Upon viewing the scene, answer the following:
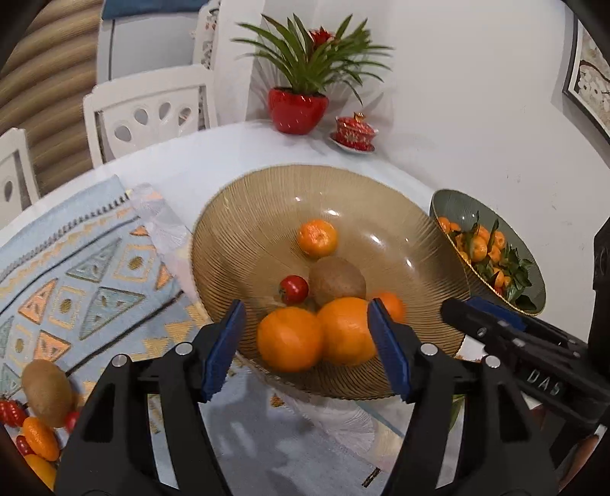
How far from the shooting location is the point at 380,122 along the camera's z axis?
536 mm

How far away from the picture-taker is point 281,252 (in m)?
0.264

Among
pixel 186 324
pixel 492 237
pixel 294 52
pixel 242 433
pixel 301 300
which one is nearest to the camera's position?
pixel 242 433

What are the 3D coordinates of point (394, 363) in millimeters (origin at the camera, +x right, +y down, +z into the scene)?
(33, 44, 75)

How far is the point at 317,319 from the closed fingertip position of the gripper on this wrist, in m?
0.036

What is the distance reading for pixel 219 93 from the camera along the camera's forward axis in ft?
1.945

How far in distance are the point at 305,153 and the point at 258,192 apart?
279 mm

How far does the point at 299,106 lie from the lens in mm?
482

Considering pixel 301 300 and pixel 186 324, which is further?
pixel 301 300

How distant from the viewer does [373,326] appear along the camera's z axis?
0.105 meters

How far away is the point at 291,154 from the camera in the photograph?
473mm

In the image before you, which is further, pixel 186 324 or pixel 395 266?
pixel 395 266

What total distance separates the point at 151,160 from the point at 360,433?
51.7 cm

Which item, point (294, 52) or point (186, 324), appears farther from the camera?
point (294, 52)

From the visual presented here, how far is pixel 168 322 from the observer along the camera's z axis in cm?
17.2

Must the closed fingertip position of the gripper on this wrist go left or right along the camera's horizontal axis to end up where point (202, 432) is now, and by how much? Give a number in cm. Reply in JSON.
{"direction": "left", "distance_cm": 2.6}

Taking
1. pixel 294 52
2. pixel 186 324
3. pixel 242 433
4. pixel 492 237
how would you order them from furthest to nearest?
pixel 294 52
pixel 492 237
pixel 186 324
pixel 242 433

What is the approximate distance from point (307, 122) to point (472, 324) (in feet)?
1.814

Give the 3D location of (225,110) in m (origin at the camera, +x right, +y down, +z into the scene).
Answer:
(-0.245, -0.411, 0.609)

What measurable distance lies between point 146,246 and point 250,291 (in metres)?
0.128

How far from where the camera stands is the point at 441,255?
0.247 meters

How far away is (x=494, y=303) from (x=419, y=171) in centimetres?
42.4

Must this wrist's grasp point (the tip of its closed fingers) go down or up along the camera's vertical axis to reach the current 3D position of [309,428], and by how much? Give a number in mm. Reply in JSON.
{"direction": "down", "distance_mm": 103}

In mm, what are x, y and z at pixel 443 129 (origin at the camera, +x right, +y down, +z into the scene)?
(328, -272, 438)

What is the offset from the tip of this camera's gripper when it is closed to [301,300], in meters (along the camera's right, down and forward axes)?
(-0.003, 0.017, 0.086)

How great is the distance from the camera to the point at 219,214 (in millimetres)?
212

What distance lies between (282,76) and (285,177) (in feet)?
1.616
